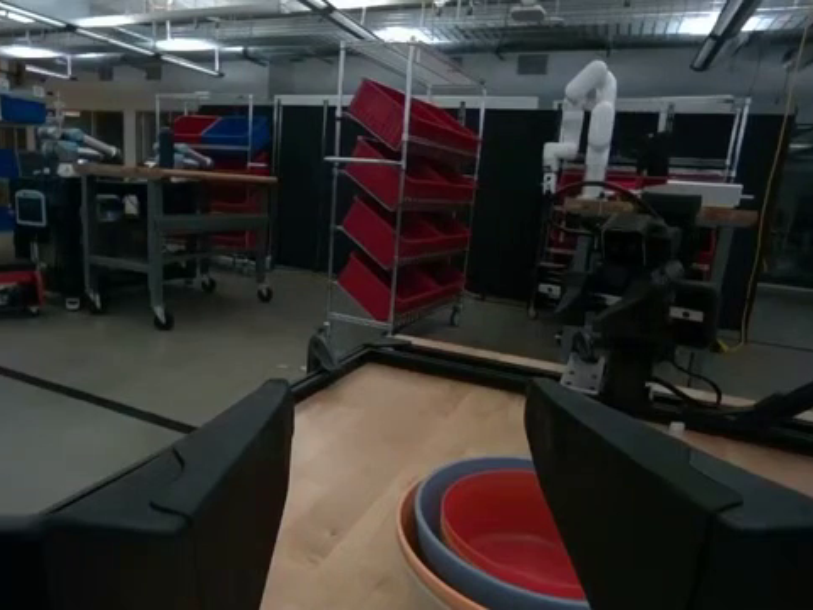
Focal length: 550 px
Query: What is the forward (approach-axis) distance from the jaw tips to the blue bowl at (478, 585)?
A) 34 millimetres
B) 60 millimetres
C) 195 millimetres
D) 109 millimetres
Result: D
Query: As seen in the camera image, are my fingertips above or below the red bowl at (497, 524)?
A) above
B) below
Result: A
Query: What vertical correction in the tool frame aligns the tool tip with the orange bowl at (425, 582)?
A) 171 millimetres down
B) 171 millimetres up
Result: A
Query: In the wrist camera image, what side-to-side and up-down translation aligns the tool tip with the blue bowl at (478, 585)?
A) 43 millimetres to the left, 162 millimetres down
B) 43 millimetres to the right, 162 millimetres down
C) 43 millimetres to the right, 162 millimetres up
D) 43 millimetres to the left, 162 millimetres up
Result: B
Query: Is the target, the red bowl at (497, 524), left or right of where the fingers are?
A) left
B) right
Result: B
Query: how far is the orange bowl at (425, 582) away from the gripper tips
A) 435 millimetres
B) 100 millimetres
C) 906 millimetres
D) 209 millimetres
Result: D
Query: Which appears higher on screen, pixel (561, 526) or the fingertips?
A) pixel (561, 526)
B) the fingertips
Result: B
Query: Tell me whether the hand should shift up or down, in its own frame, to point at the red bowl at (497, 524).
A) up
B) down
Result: B
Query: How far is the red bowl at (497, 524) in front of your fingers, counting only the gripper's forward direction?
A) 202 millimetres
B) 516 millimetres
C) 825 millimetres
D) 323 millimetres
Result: A
